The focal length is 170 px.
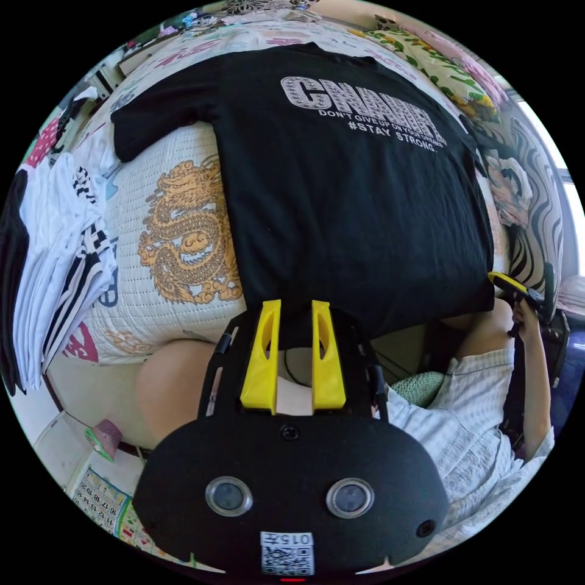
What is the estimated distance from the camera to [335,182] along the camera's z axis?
216 millimetres

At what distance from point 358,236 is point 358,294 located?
90mm

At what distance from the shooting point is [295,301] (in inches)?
9.45

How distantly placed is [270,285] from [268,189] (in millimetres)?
132

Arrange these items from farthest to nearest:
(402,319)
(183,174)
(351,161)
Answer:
1. (402,319)
2. (351,161)
3. (183,174)

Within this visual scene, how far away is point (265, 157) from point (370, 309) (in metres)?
0.289

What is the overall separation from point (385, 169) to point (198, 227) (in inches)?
12.39

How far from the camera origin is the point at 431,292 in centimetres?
29.4

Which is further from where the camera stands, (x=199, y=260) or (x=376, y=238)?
(x=376, y=238)

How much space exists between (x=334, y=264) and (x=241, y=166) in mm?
191

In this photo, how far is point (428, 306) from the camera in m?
0.308

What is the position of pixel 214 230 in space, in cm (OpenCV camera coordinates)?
(-10.8, -8.9, 20.0)

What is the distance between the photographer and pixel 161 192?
0.171 metres

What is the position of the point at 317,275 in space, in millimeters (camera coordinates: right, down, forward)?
(29, -32, 237)

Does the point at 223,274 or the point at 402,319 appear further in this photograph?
the point at 402,319

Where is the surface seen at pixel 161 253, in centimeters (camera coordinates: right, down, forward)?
(-18.0, -5.9, 18.2)

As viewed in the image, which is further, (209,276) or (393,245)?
(393,245)

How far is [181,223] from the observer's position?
18.6 centimetres

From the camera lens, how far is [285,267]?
226 mm

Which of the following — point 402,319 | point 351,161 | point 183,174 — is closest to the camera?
point 183,174

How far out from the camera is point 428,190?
252 millimetres

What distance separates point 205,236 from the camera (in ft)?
0.647

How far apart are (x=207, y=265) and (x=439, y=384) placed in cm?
58.0
